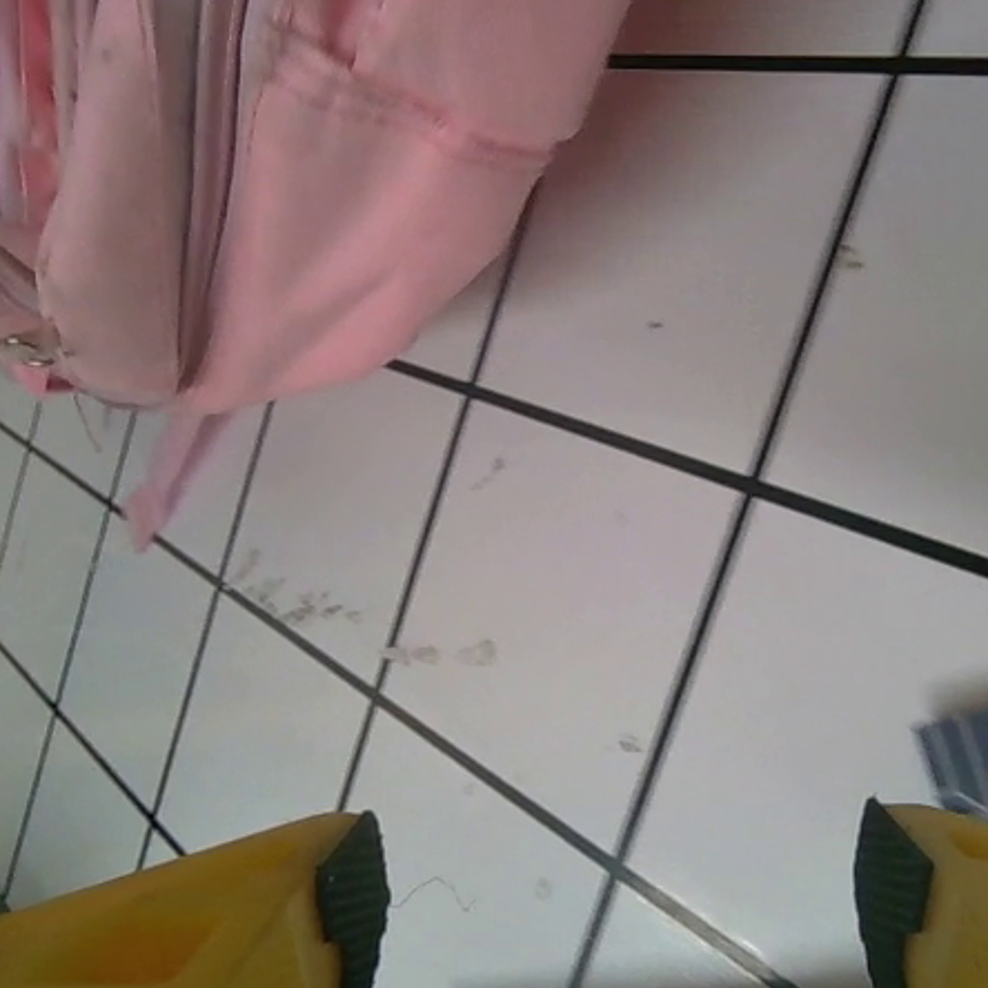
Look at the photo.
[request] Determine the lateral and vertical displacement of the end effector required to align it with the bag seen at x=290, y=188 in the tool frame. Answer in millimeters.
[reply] Go 64 millimeters to the left and 56 millimeters up.
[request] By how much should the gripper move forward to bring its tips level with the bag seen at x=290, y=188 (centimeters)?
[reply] About 11.9 centimeters.
